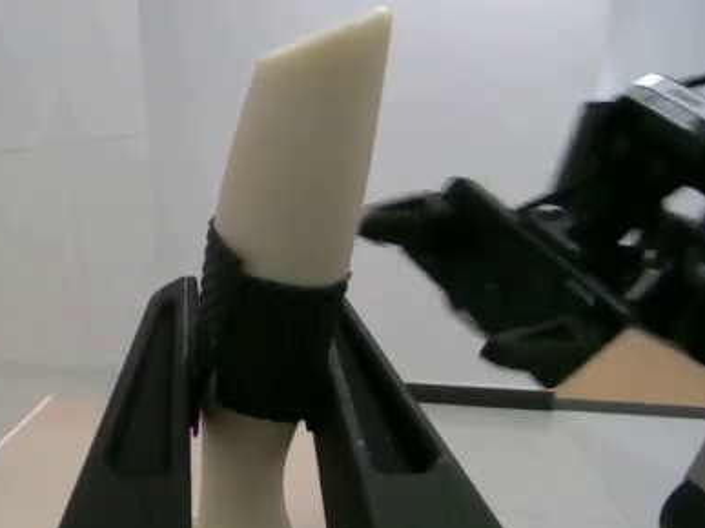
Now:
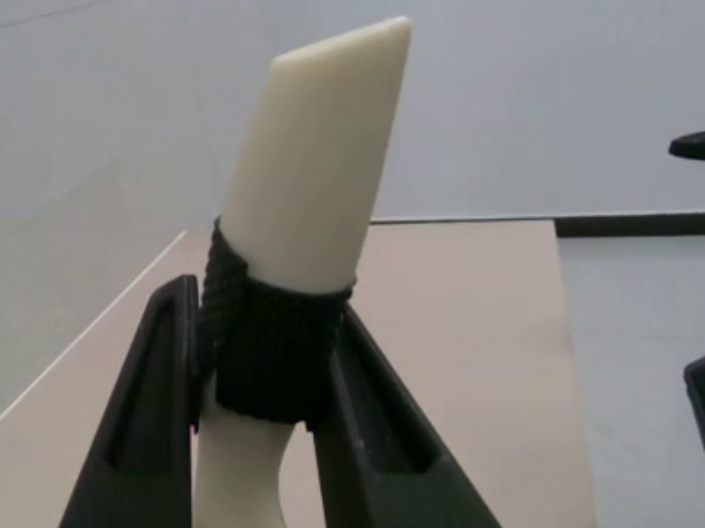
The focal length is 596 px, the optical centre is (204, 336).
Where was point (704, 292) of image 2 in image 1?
[537, 465]
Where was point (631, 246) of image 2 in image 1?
[475, 416]
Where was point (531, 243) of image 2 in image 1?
hidden
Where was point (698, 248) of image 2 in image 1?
[529, 422]
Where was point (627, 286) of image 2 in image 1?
[474, 455]
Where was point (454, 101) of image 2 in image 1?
hidden
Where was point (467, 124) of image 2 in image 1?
hidden
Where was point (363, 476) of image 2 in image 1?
on the gripper
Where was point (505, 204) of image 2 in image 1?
hidden
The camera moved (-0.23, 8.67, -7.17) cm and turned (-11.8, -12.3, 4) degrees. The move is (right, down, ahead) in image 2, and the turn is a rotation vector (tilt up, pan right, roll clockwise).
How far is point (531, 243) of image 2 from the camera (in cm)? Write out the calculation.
In image 1: hidden, so can't triangulate
Depth by eye ≈ 75.9 cm
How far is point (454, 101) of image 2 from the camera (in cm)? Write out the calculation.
In image 1: hidden, so can't triangulate
Depth by eye ≈ 194.1 cm
